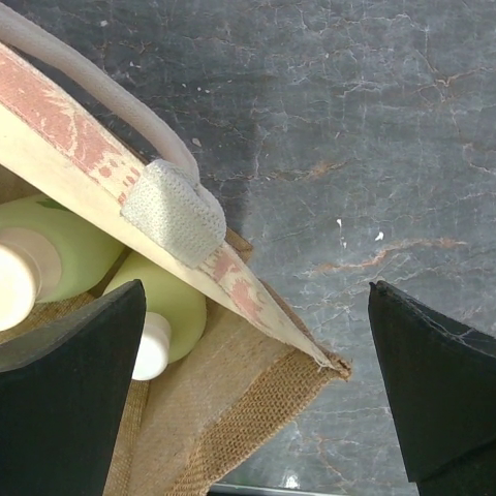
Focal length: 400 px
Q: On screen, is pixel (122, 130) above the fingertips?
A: Yes.
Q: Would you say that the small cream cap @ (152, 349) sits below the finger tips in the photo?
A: Yes.
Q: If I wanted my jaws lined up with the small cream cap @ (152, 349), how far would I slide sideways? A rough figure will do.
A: Left by 6 cm.
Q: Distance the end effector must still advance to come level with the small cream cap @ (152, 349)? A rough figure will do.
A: 2 cm.
